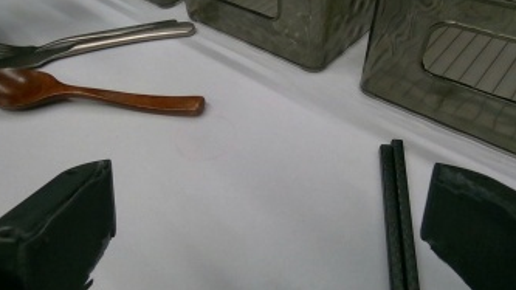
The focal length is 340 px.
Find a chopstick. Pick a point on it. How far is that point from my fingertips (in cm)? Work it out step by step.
Where the fingertips would meet: at (260, 167), depth ≈ 11.2 cm
Chopstick: at (402, 255), depth ≈ 15.0 cm
Forward = object depth - fingertip depth = 15.0 - 11.2 = 3.8 cm
Right of the fingertips ≈ 6.7 cm
Down from the fingertips ≈ 4.2 cm
Total distance = sqrt(forward^2 + right^2 + down^2) = sqrt(3.8^2 + 6.7^2 + 4.2^2) = 8.8 cm
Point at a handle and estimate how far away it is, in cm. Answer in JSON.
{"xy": [171, 104], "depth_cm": 22.9}
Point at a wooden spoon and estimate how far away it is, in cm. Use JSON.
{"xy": [16, 89], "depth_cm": 24.8}
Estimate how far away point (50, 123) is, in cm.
24.2
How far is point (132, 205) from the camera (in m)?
0.186
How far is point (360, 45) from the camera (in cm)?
25.9
